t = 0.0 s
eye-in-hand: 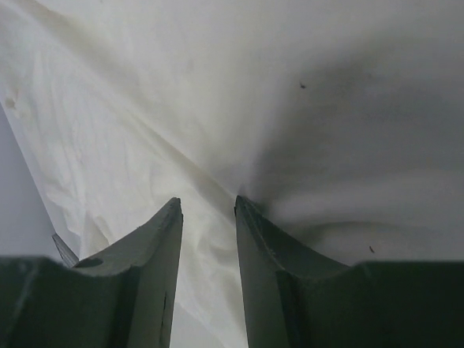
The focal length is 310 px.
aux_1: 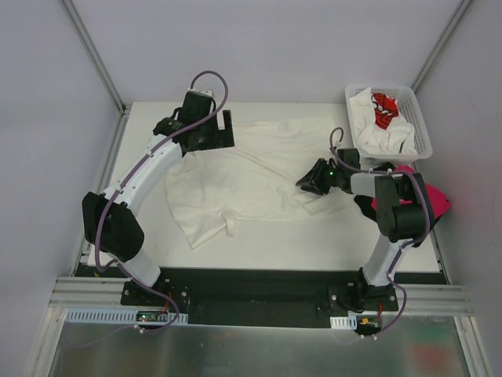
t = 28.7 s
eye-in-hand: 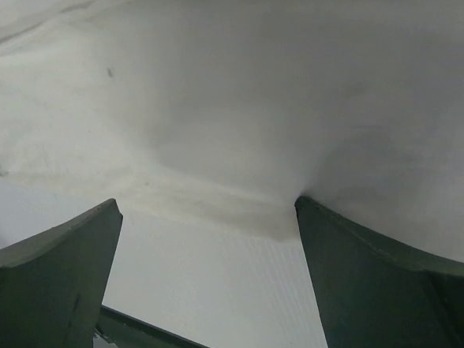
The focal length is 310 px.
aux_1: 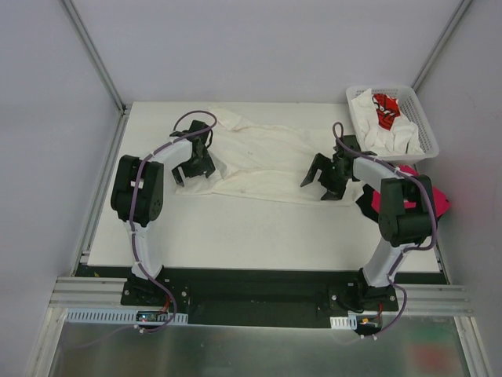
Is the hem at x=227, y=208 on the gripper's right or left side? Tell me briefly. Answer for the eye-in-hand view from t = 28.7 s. To grasp the hem at x=227, y=208, the jaws have to slide right.
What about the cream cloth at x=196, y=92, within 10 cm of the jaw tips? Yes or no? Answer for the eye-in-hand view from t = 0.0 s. yes
